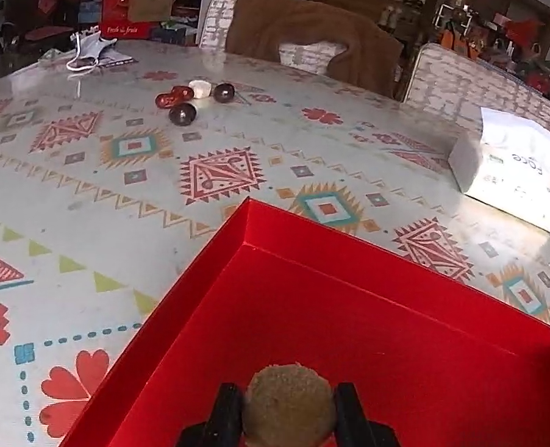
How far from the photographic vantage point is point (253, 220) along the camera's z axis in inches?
8.96

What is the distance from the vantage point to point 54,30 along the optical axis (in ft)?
8.23

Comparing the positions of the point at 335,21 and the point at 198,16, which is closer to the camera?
the point at 335,21

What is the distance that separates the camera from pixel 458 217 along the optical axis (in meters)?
0.34

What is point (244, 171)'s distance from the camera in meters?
0.32

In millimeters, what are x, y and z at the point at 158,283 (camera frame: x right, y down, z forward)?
(-67, 32, 205)

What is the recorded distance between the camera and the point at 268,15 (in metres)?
0.80

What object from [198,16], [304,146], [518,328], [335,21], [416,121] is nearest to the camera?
[518,328]

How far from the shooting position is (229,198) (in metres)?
0.28

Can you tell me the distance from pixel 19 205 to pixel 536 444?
38.9 cm

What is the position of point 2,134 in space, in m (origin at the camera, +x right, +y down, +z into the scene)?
(-0.299, -0.115, 0.329)

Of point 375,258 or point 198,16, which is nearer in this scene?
point 375,258

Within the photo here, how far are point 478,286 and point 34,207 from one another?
13.51 inches

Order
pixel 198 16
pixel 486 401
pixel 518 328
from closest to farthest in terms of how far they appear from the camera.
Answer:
pixel 486 401 < pixel 518 328 < pixel 198 16

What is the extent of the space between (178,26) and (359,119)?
2369 millimetres

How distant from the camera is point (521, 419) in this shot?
0.17 m

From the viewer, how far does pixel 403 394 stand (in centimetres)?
17.0

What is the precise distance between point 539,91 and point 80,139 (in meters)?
3.03

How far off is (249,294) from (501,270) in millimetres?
226

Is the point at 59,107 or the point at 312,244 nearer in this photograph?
the point at 312,244

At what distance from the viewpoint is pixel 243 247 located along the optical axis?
235mm

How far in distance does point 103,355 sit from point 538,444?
0.25 m

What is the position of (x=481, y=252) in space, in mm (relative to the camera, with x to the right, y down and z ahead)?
(183, 19, 298)
